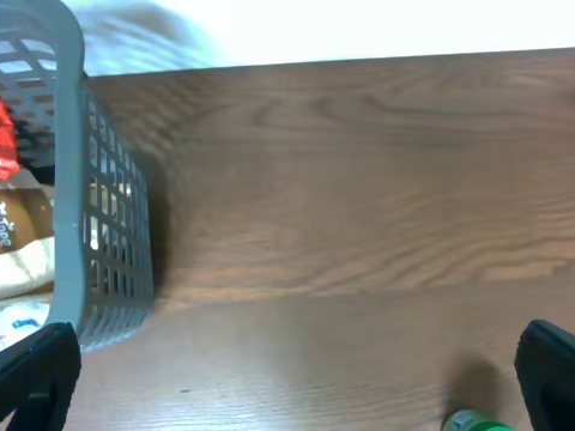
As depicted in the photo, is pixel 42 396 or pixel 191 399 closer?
pixel 42 396

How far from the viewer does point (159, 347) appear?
19.35 inches

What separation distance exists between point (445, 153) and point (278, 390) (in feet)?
1.288

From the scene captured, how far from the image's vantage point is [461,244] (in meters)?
0.513

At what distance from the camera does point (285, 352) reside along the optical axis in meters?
0.485

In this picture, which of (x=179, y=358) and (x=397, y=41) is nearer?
(x=179, y=358)

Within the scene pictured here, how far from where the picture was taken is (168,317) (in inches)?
19.72

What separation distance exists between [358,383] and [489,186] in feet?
1.059

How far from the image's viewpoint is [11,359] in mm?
74

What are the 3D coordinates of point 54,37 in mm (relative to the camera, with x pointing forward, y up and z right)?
(298, 134, -175)

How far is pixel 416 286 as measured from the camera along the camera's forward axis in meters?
0.501

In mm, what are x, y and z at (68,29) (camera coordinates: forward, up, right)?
(298, 141, -165)

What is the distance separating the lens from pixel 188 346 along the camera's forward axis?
0.491 m

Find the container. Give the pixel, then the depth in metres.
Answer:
(104, 240), 0.343 metres

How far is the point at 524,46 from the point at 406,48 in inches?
7.49

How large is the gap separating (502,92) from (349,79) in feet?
0.770

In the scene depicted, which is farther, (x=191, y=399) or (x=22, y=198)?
(x=191, y=399)

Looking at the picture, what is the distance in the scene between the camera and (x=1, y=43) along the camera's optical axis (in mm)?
333
